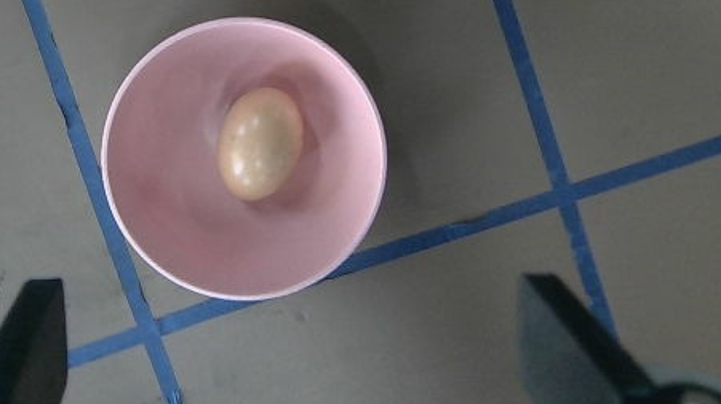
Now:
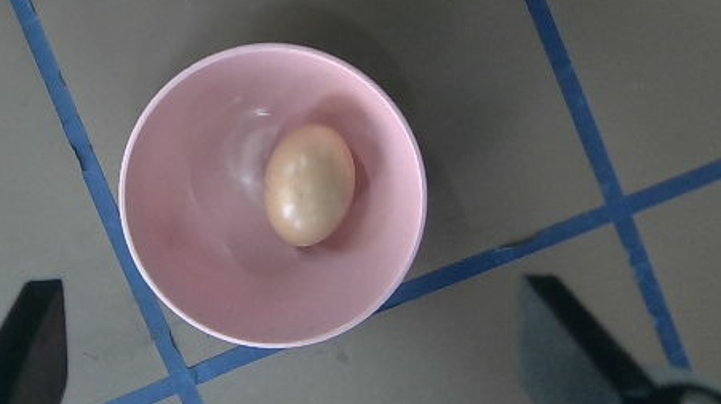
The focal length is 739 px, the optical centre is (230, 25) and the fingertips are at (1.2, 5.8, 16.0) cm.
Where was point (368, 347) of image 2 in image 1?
[324, 309]
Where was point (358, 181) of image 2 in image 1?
[306, 142]
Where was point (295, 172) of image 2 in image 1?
[247, 131]
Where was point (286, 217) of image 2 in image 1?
[237, 175]
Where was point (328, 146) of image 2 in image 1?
[279, 108]
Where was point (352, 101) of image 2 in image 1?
[313, 69]
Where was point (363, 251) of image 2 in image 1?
[319, 213]
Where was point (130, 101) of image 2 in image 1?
[116, 64]
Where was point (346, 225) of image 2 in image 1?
[294, 184]
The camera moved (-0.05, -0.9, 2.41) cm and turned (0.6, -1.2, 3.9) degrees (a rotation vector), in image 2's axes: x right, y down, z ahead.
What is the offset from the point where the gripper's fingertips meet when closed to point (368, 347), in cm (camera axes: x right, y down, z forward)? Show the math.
Same point in image 1: (324, 309)
Lens distortion: small
Corrected for the turn = (324, 309) rotated by (-0.6, 1.2, -3.9) degrees = (360, 311)
Shift in y = 311 - 347 = -36 px
Pixels from centre = 311 - 25 = 286 px
Depth = (focal length * move down - pixels from centre * move ahead) / shift = (739 * (-0.9) - 286 * 2.41) / (-36) = (-665.1 - 689.26) / (-36) = -1354.36 / (-36) = 37.6 cm
Right of the camera = (x - centre x) * depth / focal length = (368 - 230) * 37.6 / 739 = 7.0 cm
Down from the camera = (y - centre y) * depth / focal length = (347 - 25) * 37.6 / 739 = 16.4 cm
From the fingertips = (right, down, depth) - fingertips = (7.0, 16.4, 37.6) - (1.2, 5.8, 16.0) = (5.8, 10.6, 21.6) cm
Is that point where the fingertips would close? no
